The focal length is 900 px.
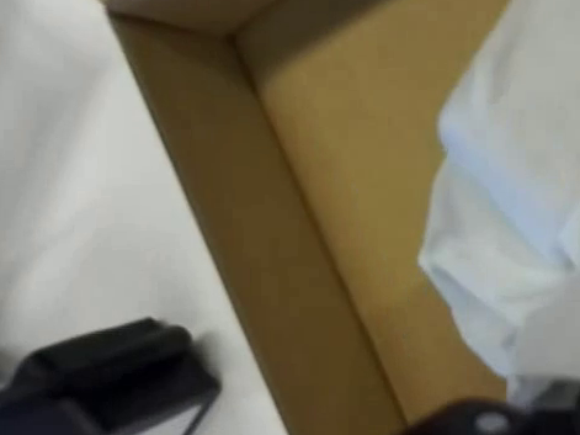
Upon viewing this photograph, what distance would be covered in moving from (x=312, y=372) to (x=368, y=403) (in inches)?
0.74

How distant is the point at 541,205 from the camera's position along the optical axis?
0.145 meters

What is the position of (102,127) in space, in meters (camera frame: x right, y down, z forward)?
(-0.051, -0.025, 0.269)

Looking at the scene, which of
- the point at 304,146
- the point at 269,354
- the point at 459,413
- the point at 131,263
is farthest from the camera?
the point at 131,263

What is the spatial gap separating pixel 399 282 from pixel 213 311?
5.8 centimetres

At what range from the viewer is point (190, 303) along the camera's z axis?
25.7cm

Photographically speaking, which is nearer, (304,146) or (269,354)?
(269,354)

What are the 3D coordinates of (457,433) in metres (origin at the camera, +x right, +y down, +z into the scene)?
(0.021, 0.028, 0.114)

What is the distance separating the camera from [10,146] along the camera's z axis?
28.9cm

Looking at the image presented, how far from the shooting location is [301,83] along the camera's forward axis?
0.231 metres

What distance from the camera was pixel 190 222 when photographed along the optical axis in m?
0.255

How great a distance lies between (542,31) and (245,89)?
9.8 centimetres

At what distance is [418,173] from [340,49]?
36mm

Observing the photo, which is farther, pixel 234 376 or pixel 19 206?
pixel 19 206

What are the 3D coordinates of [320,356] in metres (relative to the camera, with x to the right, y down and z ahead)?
(0.007, 0.033, 0.213)

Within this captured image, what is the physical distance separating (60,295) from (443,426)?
188 mm

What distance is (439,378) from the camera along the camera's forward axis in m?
0.216

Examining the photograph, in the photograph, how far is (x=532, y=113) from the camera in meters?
0.150

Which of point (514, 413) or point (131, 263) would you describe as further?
point (131, 263)

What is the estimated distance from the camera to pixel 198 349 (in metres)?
0.256

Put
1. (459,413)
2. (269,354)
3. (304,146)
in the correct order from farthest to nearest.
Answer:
(304,146) > (269,354) > (459,413)

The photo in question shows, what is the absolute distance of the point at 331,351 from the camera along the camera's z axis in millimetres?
216

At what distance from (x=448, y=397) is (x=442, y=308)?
0.023 meters
